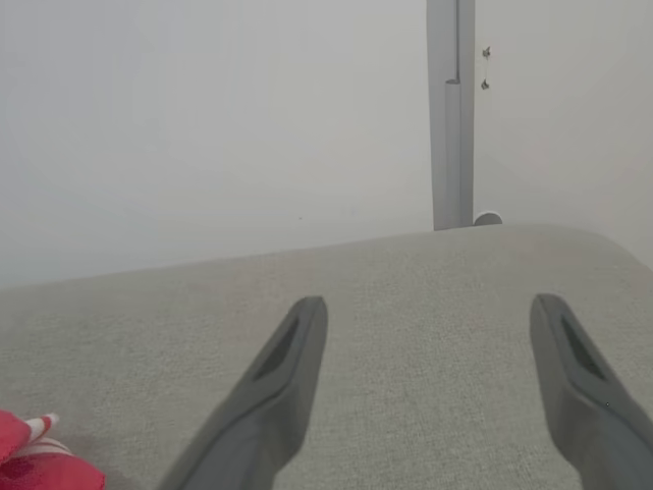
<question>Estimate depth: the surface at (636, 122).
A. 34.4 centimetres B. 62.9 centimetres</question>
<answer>B. 62.9 centimetres</answer>
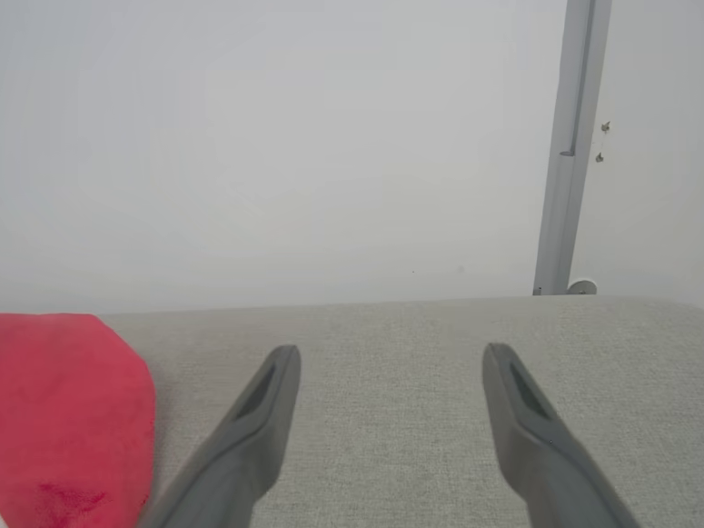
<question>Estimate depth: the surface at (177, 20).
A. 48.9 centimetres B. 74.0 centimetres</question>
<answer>A. 48.9 centimetres</answer>
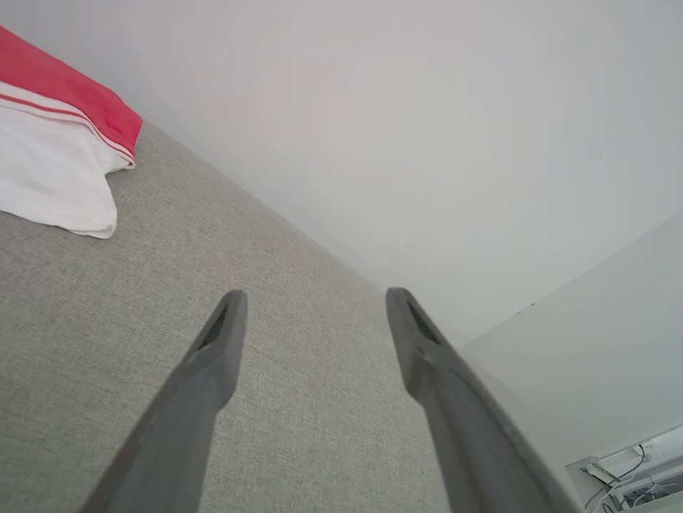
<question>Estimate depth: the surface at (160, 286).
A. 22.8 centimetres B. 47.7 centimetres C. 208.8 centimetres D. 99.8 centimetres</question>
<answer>A. 22.8 centimetres</answer>
